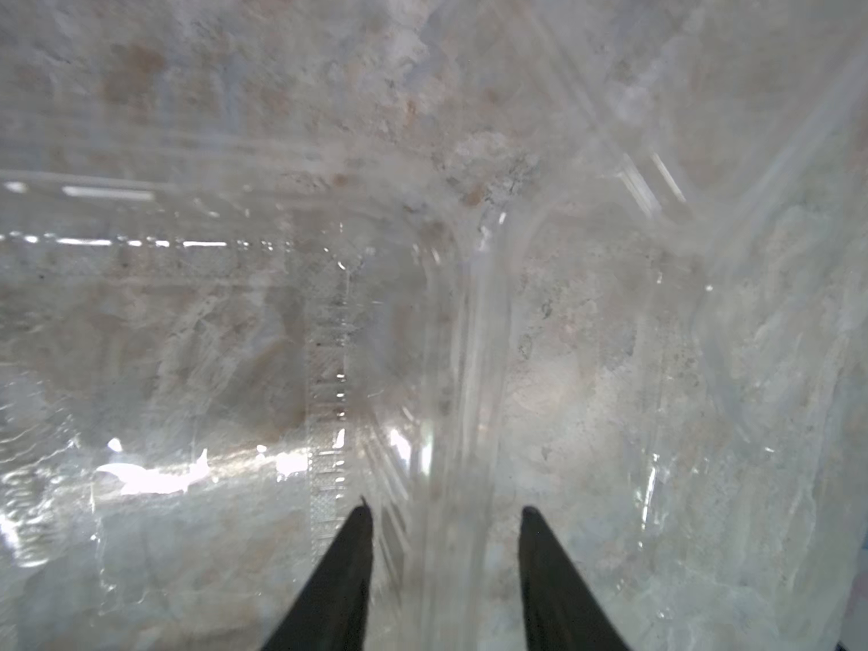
the empty container at (193, 332) depth	10.7 centimeters.
L/R of the empty container at (193, 332) w.r.t. gripper	Left.
wrist-cam vertical offset from the tool axis to the empty container at (193, 332)	3.4 centimeters up.
